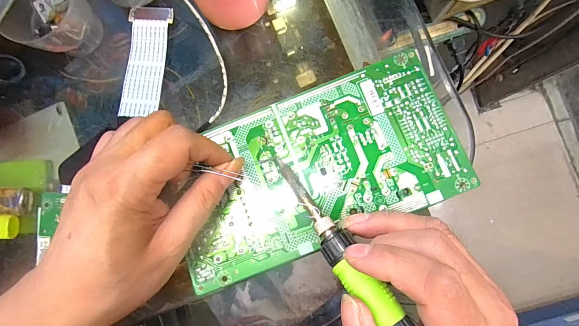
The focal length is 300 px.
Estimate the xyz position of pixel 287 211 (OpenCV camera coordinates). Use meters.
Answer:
(-0.001, 0.035, 0.219)

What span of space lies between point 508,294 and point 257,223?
1232 mm

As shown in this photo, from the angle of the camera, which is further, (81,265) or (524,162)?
(524,162)

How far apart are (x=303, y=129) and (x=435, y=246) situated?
0.390 feet

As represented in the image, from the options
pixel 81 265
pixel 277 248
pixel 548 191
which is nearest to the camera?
pixel 81 265

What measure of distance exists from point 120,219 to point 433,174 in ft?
0.657

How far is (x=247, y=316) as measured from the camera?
1.179ft

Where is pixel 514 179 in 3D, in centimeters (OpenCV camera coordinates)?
(79.1, 5.8, 106.0)

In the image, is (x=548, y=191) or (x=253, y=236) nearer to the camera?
(x=253, y=236)

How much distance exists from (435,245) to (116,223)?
16.5 centimetres

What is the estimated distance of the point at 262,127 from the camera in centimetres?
23.0

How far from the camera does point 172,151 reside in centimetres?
17.0

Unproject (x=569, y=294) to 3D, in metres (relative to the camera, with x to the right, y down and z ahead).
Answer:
(0.962, 0.451, 1.037)

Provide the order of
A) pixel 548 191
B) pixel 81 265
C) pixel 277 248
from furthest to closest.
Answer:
1. pixel 548 191
2. pixel 277 248
3. pixel 81 265

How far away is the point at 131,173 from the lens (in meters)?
0.161

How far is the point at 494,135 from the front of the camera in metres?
1.072

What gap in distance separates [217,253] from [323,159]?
0.103 meters

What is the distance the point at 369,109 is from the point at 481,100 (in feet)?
3.491

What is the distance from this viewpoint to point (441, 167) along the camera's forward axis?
216 millimetres

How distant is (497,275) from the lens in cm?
106.5

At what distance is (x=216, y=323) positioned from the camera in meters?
0.363

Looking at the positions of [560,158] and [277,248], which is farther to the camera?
[560,158]

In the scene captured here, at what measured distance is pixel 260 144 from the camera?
228mm
